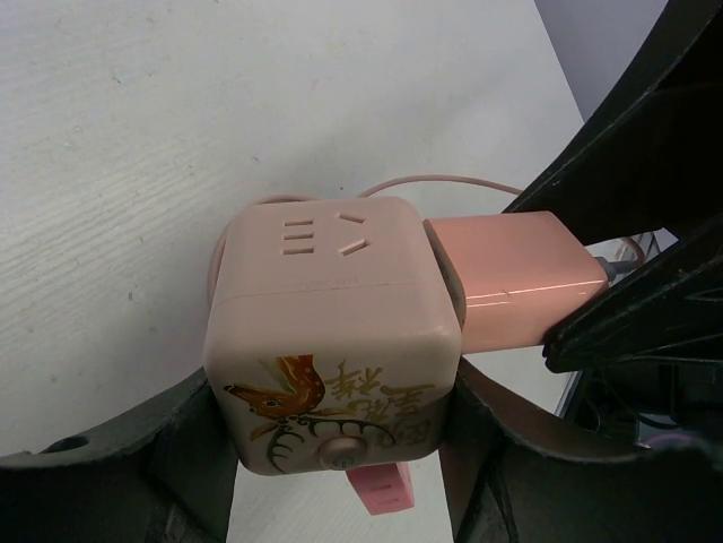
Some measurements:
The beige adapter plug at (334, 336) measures 0.054 meters across.
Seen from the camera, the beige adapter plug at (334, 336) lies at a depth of 0.091 meters.
